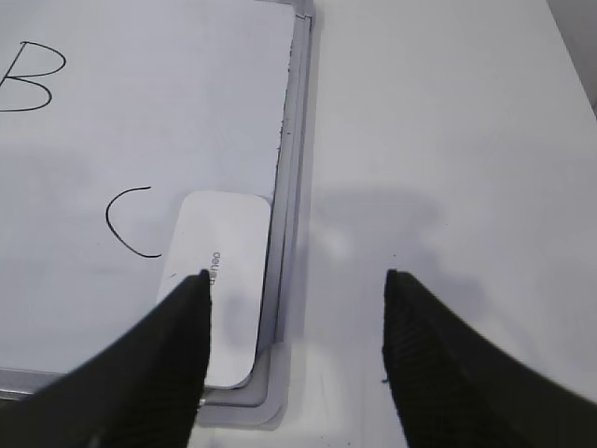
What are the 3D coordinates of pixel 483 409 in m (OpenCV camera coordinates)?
(0.027, 0.030, 0.068)

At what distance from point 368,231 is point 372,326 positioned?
0.078 m

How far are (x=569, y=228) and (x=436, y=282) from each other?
0.137 meters

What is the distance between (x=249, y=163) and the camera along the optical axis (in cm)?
37.5

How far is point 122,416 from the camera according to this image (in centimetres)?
6.5

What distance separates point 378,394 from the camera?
11.49 inches

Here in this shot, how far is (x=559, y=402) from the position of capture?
66 mm

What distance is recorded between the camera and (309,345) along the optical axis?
1.005 ft

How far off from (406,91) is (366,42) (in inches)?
3.34

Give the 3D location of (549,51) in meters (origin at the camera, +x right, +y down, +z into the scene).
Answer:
(0.292, -0.182, 0.541)

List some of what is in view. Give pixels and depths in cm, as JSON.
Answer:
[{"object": "white eraser", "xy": [219, 276], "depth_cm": 28.1}]

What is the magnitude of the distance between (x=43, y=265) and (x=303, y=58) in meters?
0.304

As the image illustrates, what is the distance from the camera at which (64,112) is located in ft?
1.271

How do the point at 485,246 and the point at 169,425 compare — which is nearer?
the point at 169,425

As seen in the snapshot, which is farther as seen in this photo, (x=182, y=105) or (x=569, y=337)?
(x=182, y=105)

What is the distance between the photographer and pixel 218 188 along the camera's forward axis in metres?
0.358

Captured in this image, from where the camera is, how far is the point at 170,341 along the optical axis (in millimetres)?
86

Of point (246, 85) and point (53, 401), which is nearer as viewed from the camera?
point (53, 401)
